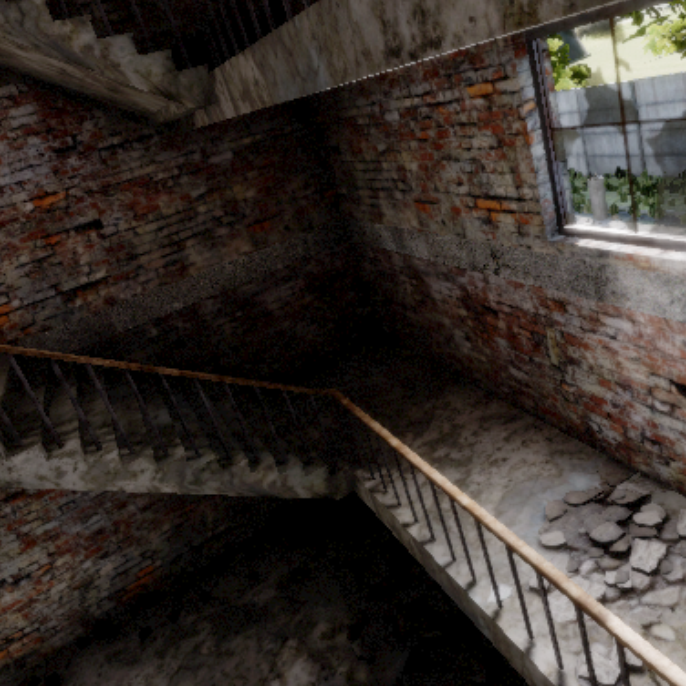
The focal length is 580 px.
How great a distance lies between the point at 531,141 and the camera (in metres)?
3.77

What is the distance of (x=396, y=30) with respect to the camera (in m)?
1.87

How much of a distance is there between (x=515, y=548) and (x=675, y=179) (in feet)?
71.5

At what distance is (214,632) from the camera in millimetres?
6798

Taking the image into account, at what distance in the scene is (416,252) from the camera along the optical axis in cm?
596

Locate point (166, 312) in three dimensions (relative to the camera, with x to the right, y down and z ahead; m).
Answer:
(-1.93, -0.37, 6.81)

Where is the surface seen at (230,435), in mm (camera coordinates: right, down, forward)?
(-968, 800, 5443)

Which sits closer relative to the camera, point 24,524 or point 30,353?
point 30,353

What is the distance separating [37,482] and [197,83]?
300 centimetres

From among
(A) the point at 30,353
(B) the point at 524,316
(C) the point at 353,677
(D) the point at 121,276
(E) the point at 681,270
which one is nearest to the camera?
(E) the point at 681,270

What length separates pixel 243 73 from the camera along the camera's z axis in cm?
344

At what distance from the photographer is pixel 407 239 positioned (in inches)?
237

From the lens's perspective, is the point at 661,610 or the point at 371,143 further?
the point at 371,143

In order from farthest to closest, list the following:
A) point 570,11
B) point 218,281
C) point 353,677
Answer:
point 218,281, point 353,677, point 570,11

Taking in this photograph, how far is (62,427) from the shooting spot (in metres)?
4.85

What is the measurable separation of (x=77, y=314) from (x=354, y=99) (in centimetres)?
365

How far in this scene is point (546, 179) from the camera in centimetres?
390

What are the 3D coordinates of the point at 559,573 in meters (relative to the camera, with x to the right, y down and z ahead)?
(1.06, 1.10, 2.80)

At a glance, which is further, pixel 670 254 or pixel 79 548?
pixel 79 548

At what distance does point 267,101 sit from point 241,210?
3626mm

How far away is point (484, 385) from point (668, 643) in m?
3.03

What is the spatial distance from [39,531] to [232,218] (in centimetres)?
402

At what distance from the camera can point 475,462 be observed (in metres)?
4.99
